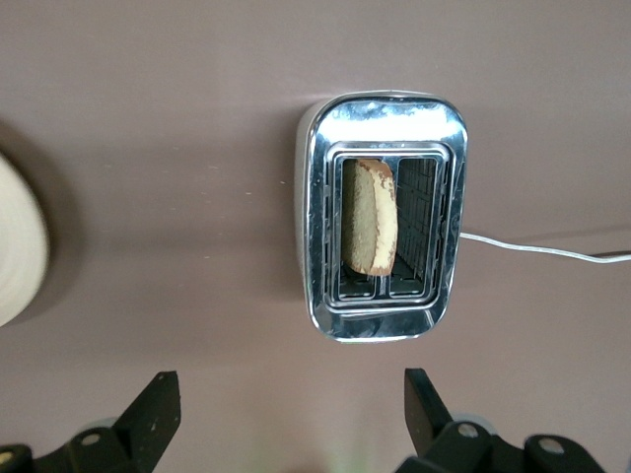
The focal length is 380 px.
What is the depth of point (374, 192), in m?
0.33
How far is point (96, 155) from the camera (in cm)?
48.2
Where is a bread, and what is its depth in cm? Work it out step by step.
Location: (369, 201)
Edges: (369, 159), (369, 274)
Size in pixels = 274 - 159 = 115 px
True size ≈ 10.6 cm
Depth = focal length · true size / size in pixels = 380 · 10.6 / 115 = 35.0 cm
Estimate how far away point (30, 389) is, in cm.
56.9
